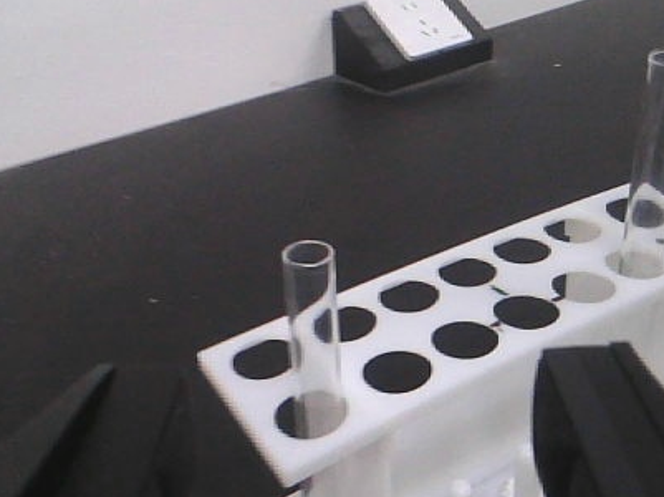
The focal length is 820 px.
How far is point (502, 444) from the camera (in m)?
0.318
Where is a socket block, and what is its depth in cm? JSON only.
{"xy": [411, 30], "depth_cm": 81.7}
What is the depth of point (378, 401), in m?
0.260
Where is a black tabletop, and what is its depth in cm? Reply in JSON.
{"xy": [96, 254], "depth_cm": 54.9}
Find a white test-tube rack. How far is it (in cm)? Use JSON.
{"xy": [428, 414], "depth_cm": 26.3}
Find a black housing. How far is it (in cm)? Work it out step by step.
Location: (393, 68)
Endpoints: (332, 61), (473, 18)
Size in pixels = √((473 − 332)² + (61 − 18)²) = 147 px
Real size ≈ 15.4 cm
Depth = focal length × real size ÷ size in pixels = 820 × 15.4 ÷ 147 = 85.9 cm
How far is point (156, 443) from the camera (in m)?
0.097
